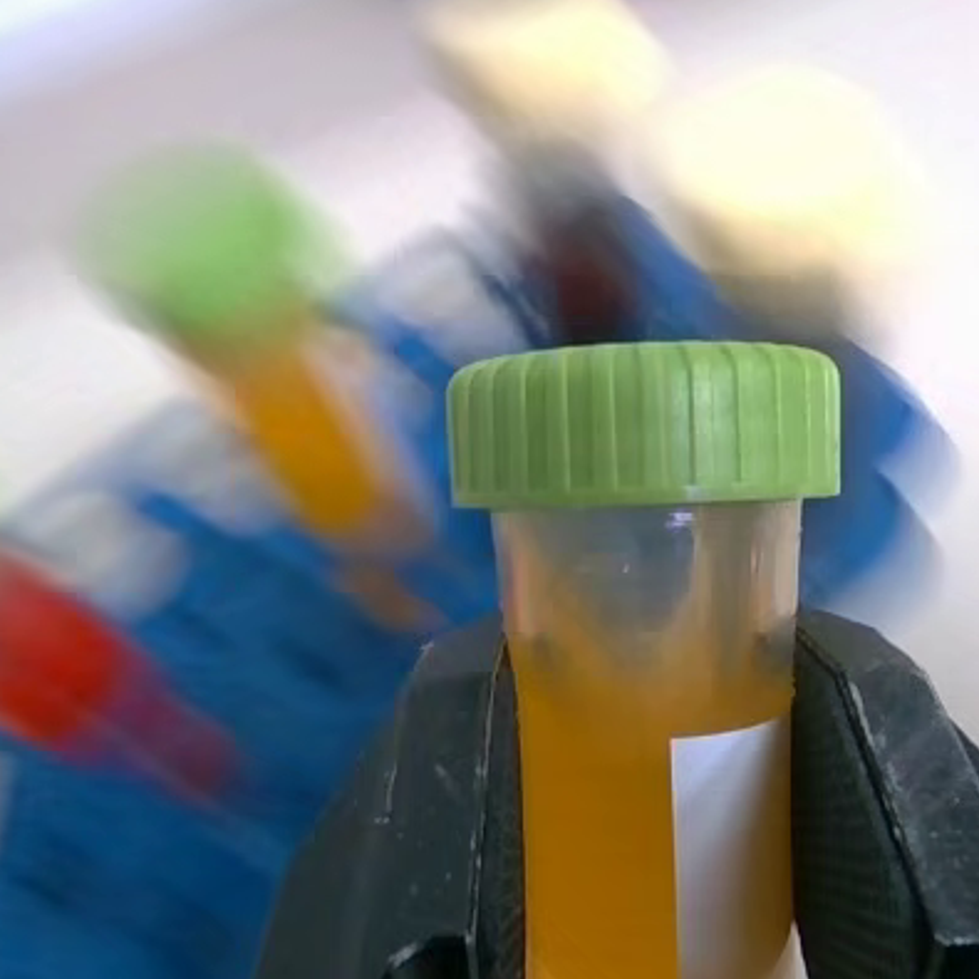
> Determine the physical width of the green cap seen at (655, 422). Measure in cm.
about 1.2 cm
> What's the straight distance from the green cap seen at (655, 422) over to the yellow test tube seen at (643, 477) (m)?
about 0.004 m
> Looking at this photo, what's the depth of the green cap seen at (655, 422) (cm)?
about 7.3 cm
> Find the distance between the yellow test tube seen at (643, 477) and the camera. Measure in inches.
about 2.9 in
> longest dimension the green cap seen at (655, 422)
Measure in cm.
about 3.2 cm
